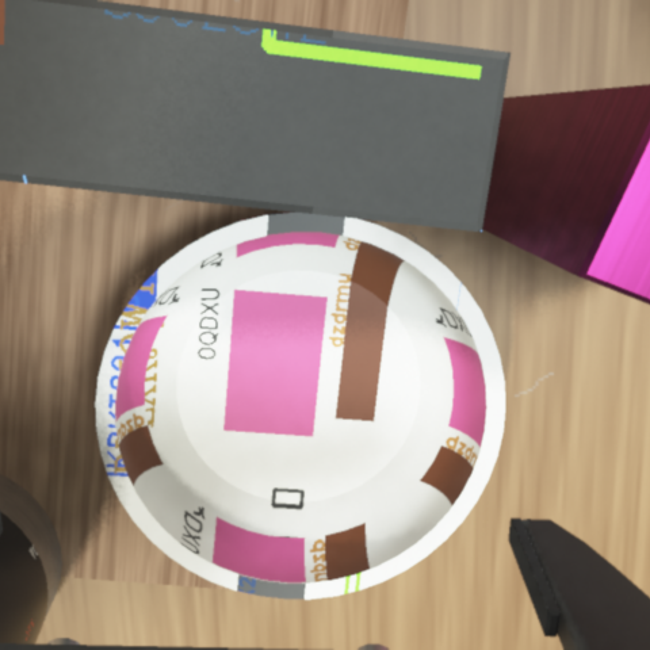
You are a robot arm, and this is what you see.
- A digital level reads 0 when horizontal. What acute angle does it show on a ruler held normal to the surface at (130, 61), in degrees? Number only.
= 90
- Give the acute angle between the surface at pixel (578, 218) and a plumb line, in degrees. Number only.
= 0
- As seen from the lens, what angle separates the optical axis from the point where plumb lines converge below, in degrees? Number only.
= 15
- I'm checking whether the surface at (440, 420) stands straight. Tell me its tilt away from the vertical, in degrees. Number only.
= 49
